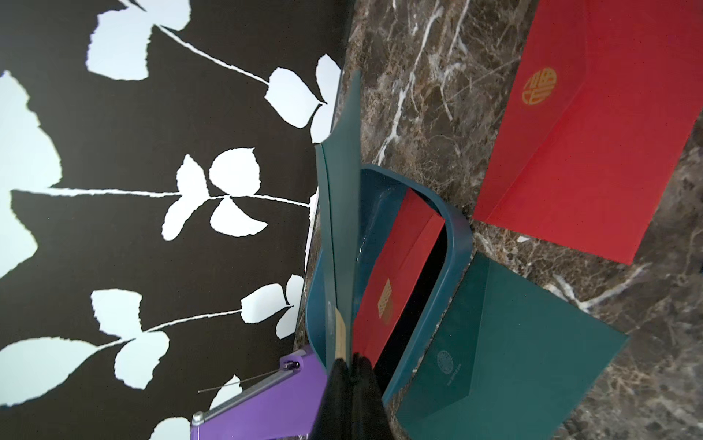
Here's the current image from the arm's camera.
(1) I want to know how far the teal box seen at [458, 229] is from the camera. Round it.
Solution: 8in
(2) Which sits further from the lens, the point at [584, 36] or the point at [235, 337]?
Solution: the point at [235, 337]
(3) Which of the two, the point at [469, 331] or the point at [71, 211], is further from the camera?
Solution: the point at [71, 211]
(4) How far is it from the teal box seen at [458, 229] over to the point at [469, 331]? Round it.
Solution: 4in
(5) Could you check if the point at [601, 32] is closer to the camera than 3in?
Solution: no
